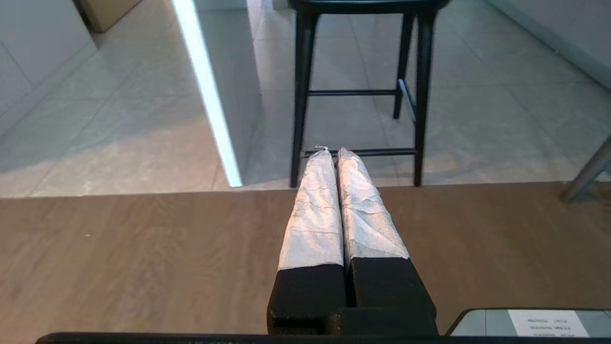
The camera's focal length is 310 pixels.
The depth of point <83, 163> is 113.5 cm.
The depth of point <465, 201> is 96.4 cm.
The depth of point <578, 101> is 131.3 cm.
